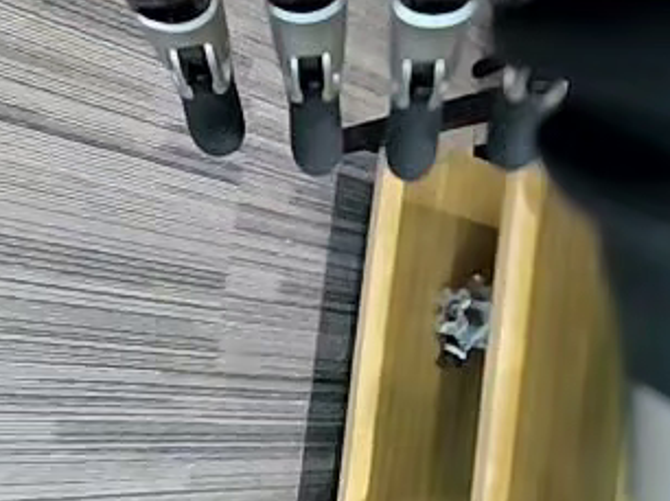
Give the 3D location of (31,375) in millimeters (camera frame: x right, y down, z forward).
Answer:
(-270, 114, 646)

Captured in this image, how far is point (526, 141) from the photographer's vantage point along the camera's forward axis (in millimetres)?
136

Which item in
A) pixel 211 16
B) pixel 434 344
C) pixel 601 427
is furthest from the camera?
pixel 434 344

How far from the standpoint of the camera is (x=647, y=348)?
0.076 meters

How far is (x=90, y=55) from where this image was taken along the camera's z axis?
671 mm

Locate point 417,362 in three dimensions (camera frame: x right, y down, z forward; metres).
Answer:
(0.094, 0.129, 0.771)

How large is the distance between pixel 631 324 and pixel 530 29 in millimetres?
36

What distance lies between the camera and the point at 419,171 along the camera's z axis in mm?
168

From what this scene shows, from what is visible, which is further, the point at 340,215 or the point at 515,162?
the point at 340,215

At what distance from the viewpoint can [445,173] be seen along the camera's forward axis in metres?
0.786

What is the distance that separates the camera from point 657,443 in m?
0.076

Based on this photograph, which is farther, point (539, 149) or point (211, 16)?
point (211, 16)

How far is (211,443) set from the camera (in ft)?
2.451

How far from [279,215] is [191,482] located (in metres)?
0.304

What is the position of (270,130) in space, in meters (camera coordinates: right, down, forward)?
(-0.071, -0.135, 0.786)

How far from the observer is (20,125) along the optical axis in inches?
25.09

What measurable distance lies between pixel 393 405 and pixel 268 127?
343mm

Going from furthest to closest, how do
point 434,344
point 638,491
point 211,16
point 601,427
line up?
1. point 434,344
2. point 601,427
3. point 211,16
4. point 638,491

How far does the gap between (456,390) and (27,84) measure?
54.5 centimetres

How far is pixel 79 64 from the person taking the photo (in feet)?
2.186

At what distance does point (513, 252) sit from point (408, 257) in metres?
0.184

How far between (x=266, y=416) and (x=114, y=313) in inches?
8.25
